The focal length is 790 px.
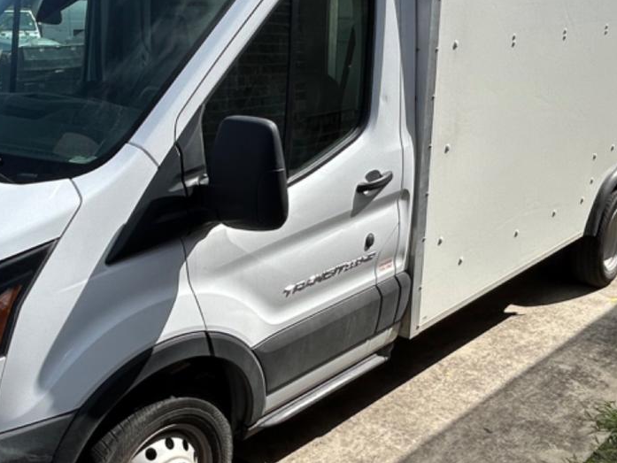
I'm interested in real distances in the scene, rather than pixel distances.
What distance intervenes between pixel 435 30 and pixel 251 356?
160 cm

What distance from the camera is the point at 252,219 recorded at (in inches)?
93.9

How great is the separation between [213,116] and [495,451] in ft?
7.07

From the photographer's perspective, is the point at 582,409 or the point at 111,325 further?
the point at 582,409

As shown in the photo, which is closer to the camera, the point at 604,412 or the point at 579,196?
the point at 604,412

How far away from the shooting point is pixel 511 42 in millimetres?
3980

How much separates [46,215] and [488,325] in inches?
143

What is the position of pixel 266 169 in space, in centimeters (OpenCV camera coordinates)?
(-13, -18, 230)

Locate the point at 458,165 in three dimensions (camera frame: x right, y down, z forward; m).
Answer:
(0.70, -0.32, 3.80)

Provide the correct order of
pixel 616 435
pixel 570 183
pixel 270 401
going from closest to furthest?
pixel 270 401
pixel 616 435
pixel 570 183

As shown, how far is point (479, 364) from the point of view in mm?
4660

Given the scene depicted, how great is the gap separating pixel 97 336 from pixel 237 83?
0.99 meters

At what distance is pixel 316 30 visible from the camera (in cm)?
302

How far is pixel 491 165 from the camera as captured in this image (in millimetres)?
4084

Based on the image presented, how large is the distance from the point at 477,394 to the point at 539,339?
2.95 ft

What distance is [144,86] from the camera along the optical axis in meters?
2.58

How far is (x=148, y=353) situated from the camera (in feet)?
8.08

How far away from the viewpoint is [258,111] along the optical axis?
279 cm

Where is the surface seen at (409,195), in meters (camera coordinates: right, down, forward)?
(0.44, -0.16, 3.56)

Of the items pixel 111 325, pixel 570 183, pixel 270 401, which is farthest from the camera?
pixel 570 183

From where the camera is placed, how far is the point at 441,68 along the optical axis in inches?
138

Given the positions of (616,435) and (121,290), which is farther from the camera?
(616,435)

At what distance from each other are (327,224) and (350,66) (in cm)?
65
